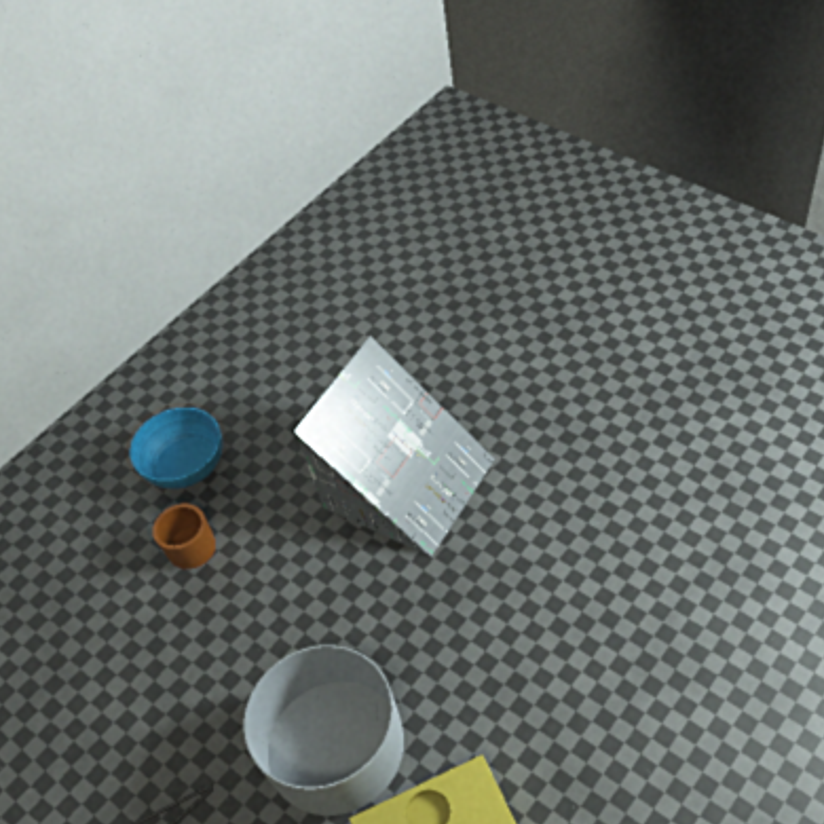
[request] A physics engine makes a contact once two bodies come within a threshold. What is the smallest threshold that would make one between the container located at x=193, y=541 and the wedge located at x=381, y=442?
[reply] 110 millimeters.
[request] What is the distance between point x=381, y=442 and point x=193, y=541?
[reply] 201 millimeters.
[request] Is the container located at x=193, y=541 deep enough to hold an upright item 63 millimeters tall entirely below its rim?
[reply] Nope.
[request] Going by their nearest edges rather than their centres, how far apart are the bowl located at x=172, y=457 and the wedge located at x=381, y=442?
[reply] 115 millimeters.
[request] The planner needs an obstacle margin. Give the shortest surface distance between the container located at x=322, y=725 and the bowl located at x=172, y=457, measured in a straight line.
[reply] 250 millimeters.
